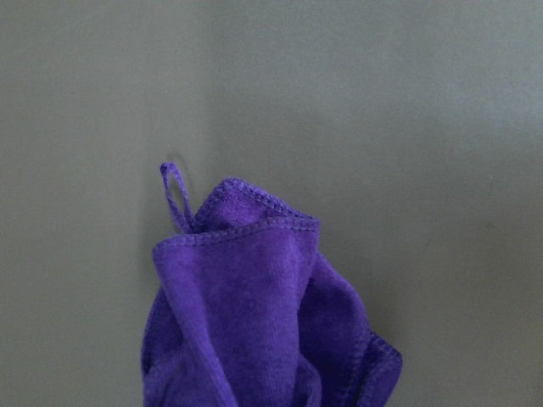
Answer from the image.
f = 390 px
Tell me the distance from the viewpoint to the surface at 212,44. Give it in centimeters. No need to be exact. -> around 21 centimeters
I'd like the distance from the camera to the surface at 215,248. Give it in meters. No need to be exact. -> around 0.18 meters
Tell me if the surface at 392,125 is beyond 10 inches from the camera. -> no
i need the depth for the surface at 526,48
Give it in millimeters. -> around 202 millimeters
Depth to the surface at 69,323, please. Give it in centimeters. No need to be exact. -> around 21 centimeters
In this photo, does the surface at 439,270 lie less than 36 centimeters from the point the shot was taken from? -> yes
